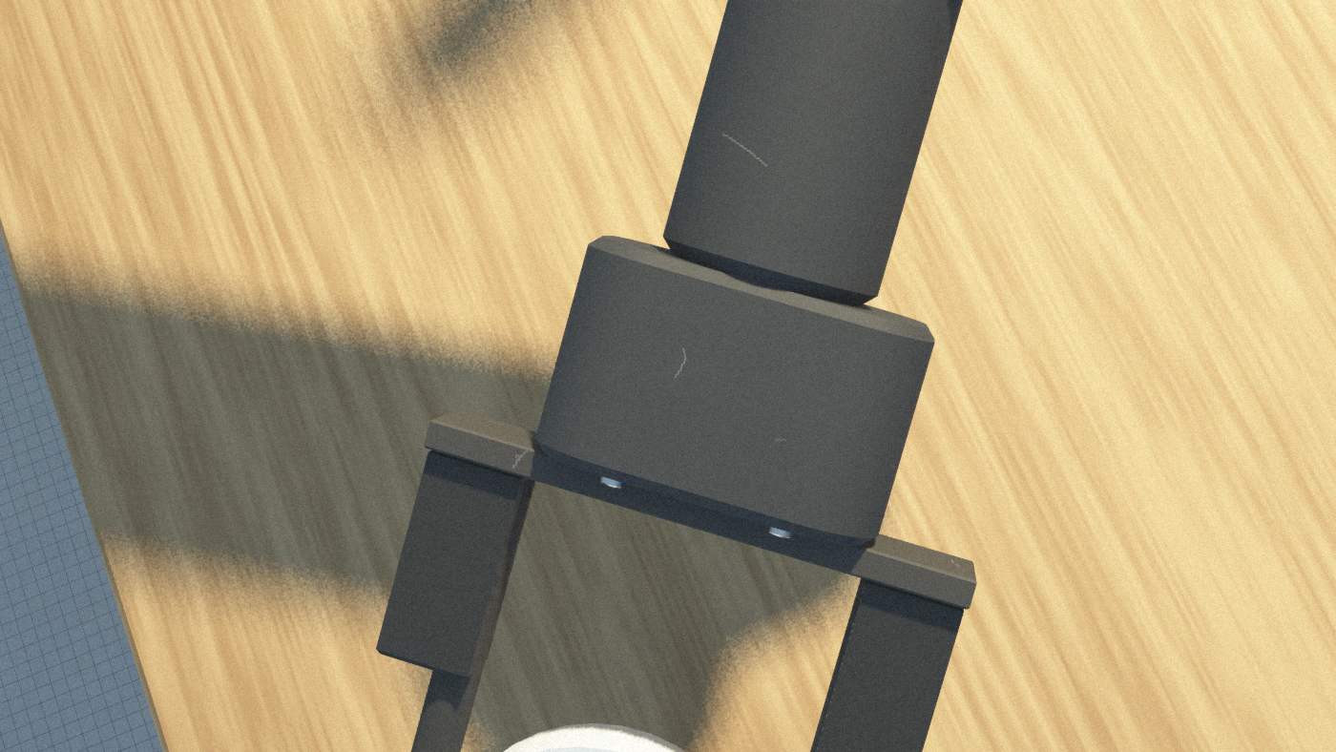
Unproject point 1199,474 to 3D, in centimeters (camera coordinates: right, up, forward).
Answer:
(14.1, -2.6, 51.0)

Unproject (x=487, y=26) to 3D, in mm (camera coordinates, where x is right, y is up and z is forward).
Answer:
(-53, 103, 565)

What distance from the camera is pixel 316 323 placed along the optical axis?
537 mm

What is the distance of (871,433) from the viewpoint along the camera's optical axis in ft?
1.190

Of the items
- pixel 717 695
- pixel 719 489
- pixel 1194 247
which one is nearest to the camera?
pixel 719 489

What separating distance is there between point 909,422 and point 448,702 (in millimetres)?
110

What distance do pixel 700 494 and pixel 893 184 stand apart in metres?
0.070

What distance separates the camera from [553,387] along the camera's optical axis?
0.376m

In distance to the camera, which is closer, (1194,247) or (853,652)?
(853,652)

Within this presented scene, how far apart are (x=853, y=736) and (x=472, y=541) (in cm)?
8.5

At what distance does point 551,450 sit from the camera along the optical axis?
37.3cm

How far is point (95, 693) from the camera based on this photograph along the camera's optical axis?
4.682ft

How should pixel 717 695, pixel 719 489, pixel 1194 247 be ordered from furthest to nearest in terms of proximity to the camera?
pixel 1194 247, pixel 717 695, pixel 719 489

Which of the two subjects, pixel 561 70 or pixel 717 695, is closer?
pixel 717 695

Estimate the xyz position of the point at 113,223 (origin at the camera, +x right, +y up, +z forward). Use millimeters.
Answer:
(-159, 44, 550)

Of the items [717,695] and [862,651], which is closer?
[862,651]

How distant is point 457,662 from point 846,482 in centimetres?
8.8

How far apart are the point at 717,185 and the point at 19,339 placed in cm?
127.2

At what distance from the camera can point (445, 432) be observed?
382 millimetres

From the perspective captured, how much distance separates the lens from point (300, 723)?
0.501 m

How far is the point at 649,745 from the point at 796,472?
0.233ft

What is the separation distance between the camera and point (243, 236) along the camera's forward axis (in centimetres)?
54.7

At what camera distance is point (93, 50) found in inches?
22.41
